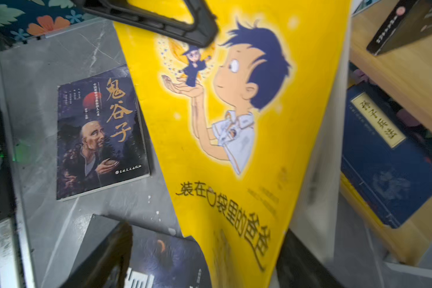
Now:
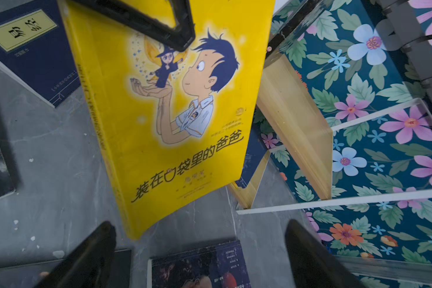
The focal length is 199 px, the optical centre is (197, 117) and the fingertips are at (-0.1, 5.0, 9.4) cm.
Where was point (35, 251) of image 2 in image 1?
[158, 222]
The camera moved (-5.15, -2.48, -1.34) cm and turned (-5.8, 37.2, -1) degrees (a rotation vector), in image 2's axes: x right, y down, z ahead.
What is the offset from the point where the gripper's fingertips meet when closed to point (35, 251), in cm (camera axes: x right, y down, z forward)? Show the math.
Same point in image 1: (158, 222)
Lens distortion: small
Corrected for the turn = (158, 222) rotated by (5.8, -37.2, 1) degrees = (-20, 235)
Disparity in x = -20 - 35 = -55 px
Pixels from centre = -20 - 197 = -217 px
Depth = (focal length · move right - pixels from centre · move ahead) / disparity = (199 · (-5.15) - (-217) · (-1.34)) / (-55) = (-1024.85 - 290.78) / (-55) = -1315.63 / (-55) = 23.9 cm
Right of the camera ≈ -19.8 cm
Down from the camera ≈ 15.2 cm
Offset = (right, down, depth) - fingertips = (-19.8, 15.2, 23.9) - (-0.1, 5.0, 9.4) = (-19.7, 10.2, 14.5) cm
Would closing now pinch that exact spot? no
